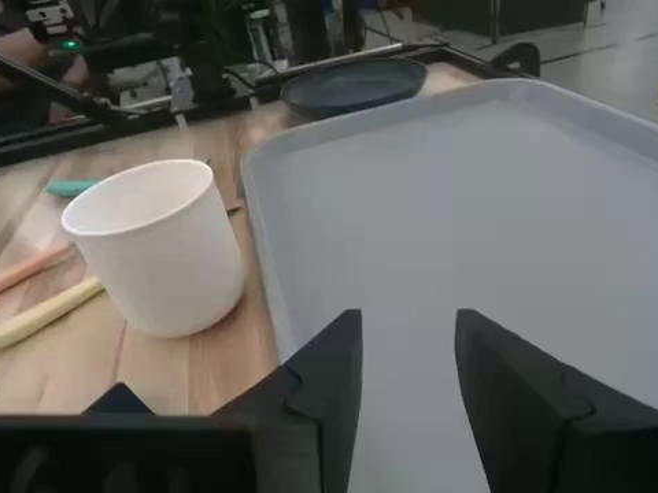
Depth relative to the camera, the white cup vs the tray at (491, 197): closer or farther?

closer

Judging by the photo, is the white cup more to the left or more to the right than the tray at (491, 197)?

left

